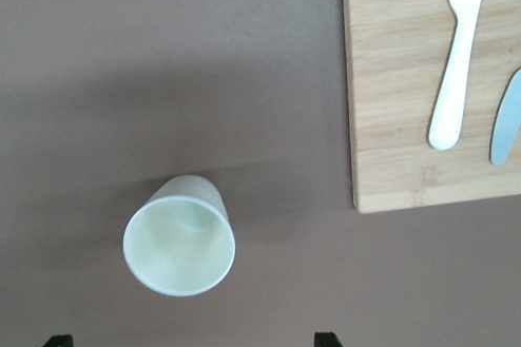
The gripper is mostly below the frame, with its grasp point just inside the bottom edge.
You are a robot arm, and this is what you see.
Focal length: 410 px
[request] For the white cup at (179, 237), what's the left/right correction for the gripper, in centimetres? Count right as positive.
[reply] -2.2
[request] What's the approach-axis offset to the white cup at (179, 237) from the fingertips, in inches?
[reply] 7.3
